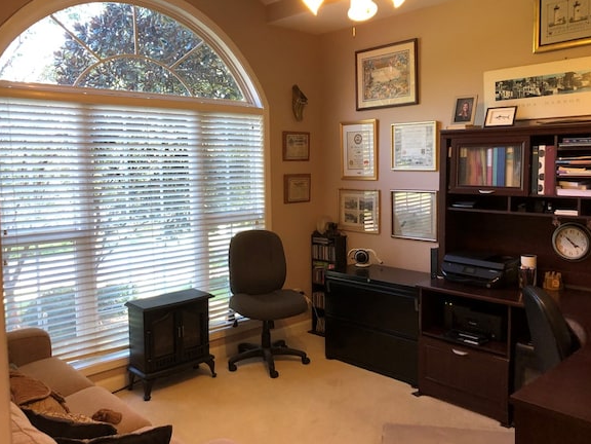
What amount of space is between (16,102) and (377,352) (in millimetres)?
2886

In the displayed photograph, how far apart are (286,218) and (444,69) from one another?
1788 millimetres

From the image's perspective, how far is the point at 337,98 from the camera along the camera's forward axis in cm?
468

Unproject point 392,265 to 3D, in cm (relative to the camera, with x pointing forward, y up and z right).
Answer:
(436, -36, 80)

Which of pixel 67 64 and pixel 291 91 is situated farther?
pixel 291 91

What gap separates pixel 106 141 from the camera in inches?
138

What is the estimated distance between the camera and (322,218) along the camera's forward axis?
478 centimetres

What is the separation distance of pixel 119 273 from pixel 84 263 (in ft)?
0.85

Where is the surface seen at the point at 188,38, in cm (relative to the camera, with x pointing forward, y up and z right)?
(395, 138, -80)

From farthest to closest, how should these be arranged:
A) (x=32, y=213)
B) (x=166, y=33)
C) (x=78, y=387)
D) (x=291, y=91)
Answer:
(x=291, y=91) > (x=166, y=33) > (x=32, y=213) > (x=78, y=387)

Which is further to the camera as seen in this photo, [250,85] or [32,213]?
[250,85]

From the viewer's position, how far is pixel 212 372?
3879 millimetres

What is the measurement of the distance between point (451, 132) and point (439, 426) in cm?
181

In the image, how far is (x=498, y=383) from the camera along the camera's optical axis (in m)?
3.12

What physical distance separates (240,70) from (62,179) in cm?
167

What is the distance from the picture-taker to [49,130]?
3256 millimetres

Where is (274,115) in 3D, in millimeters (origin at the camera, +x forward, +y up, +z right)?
(4472, 904, -178)

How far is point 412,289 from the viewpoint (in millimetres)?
3642

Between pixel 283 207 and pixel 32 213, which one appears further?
pixel 283 207

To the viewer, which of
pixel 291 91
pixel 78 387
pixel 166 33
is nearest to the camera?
pixel 78 387

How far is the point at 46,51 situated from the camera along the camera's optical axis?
329 centimetres

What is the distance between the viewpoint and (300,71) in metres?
4.62

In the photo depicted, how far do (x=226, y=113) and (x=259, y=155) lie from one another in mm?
471
